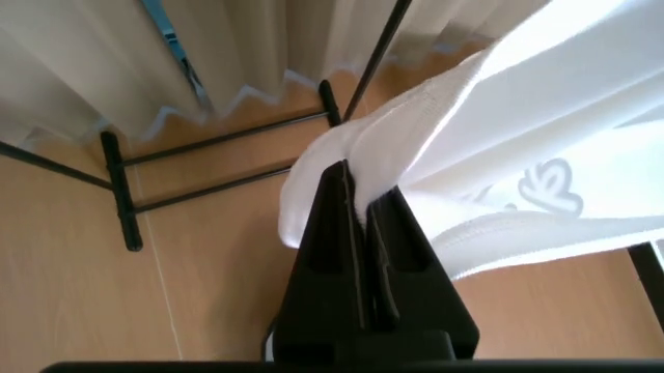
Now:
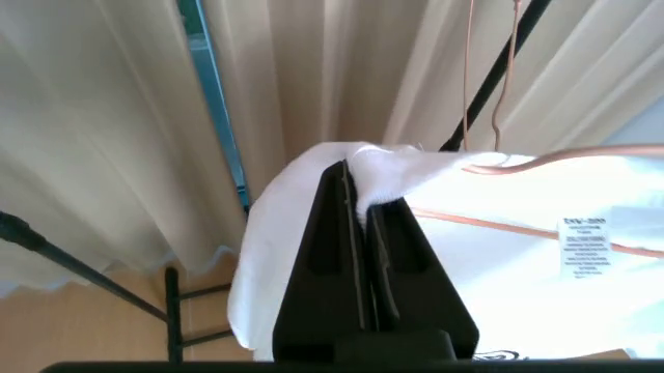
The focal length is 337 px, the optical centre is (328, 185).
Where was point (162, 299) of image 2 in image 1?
[103, 167]
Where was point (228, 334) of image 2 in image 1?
[187, 197]
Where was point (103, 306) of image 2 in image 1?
[35, 176]
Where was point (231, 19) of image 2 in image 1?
out of view
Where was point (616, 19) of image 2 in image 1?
out of view
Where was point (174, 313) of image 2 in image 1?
[120, 180]
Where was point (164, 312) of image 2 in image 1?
[108, 181]
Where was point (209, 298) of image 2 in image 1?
[157, 164]
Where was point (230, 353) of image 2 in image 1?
[187, 219]
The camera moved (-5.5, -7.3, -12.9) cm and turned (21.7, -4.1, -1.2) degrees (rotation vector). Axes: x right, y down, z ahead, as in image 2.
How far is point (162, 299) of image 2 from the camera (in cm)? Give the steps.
In image 1: (103, 167)
Lens distortion: small
Corrected for the turn = (103, 167) rotated by (-21.7, 4.1, 1.2) degrees = (126, 292)
Shift in x = 126 - 162 = -36 px
Pixels from centre = 126 - 328 = -202 px
Depth = (focal length * move right - pixels from centre * move ahead) / shift = (337 * (-5.5) - (-202) * (-12.9)) / (-36) = (-1853.5 - 2605.8) / (-36) = -4459.3 / (-36) = 123.9 cm
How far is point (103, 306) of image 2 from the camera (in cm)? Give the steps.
In image 1: (35, 176)
Lens distortion: small
Corrected for the turn = (35, 176) rotated by (-21.7, 4.1, 1.2) degrees = (58, 299)
Shift in x = 58 - 103 = -45 px
Pixels from centre = 58 - 328 = -270 px
Depth = (focal length * move right - pixels from centre * move ahead) / shift = (337 * (-5.5) - (-270) * (-12.9)) / (-45) = (-1853.5 - 3483) / (-45) = -5336.5 / (-45) = 118.6 cm
